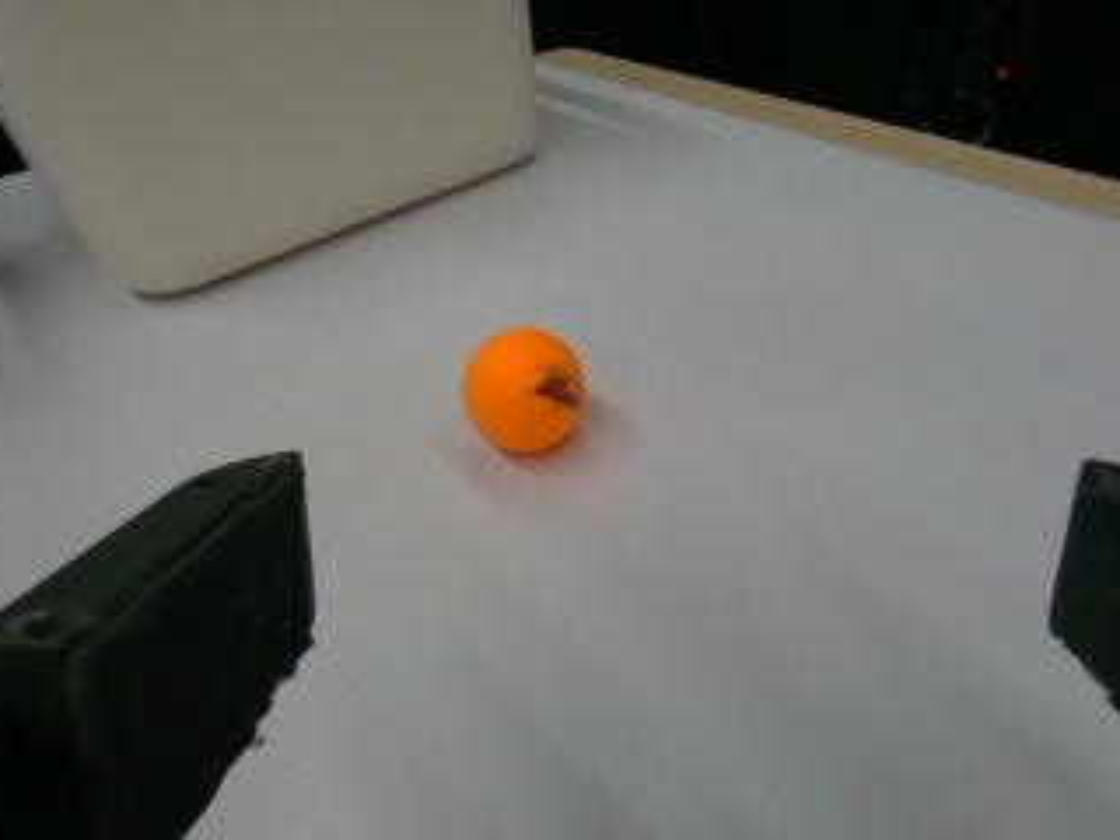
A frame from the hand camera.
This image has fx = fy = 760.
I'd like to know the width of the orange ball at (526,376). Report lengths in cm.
4 cm.
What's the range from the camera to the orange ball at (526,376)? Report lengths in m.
0.23 m.
